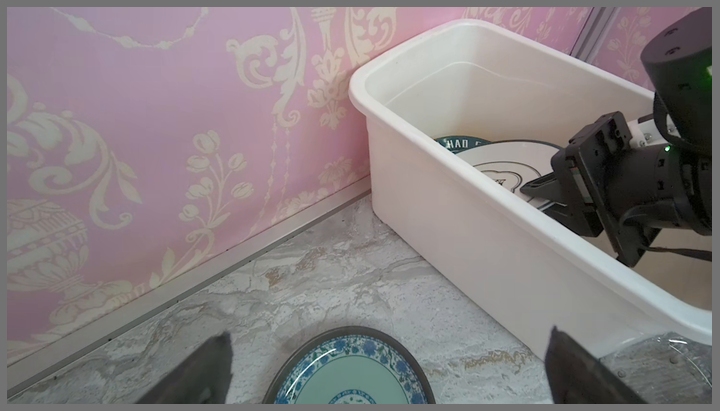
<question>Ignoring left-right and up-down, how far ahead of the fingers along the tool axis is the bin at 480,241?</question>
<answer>Around 0.166 m</answer>
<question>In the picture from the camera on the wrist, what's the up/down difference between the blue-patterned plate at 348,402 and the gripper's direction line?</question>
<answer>0.219 m down</answer>
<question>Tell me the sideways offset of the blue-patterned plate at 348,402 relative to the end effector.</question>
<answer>0.034 m left</answer>
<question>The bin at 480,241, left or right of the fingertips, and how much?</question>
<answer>0.084 m right</answer>
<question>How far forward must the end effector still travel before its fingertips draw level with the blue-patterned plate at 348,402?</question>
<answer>Around 0.109 m</answer>
